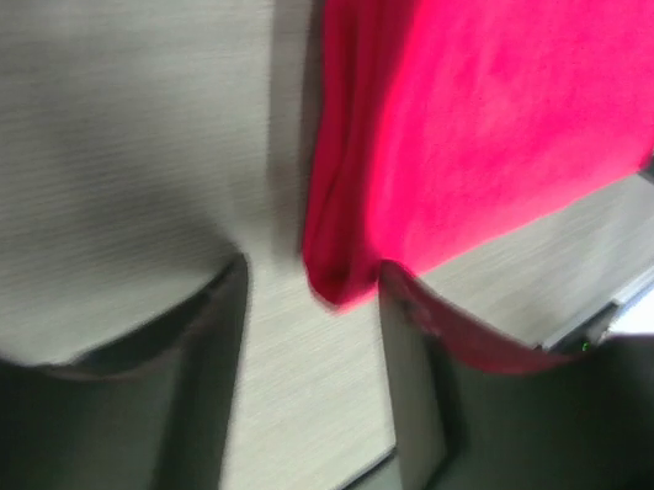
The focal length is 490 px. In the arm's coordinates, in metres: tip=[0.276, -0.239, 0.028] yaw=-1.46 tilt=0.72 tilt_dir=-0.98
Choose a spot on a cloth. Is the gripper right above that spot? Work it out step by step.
Cloth: pixel (506, 46)
Where the gripper would land: (306, 257)
Gap right in the image: about 0.066 m
Gap up in the image: about 0.058 m
Image right, in the arm's axes = (cos(yaw), sin(yaw)) = (cos(-1.46), sin(-1.46)) = (0.111, -0.994)
Image up, in the arm's axes = (-sin(yaw), cos(yaw)) = (0.994, 0.111)
Move = gap right * image right + gap up * image up = 0.066 * (0.111, -0.994) + 0.058 * (0.994, 0.111) = (0.065, -0.059) m
New position = tip + move = (0.276, -0.239) + (0.065, -0.059) = (0.341, -0.298) m
Distance to move = sqrt(0.065^2 + (-0.059)^2) = 0.088 m
Lined up (within 0.02 m)? 0.088 >= 0.02, so no
